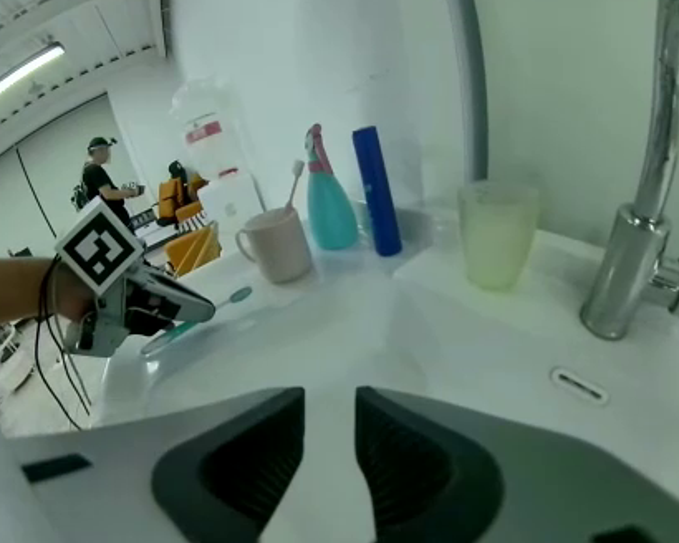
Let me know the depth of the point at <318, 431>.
18.4 cm
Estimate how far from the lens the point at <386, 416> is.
8.6 cm
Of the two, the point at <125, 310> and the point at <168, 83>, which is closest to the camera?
the point at <125, 310>
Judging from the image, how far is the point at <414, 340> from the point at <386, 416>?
16.7 cm
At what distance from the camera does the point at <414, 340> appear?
24.2 cm
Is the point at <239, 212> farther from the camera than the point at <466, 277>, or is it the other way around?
the point at <239, 212>
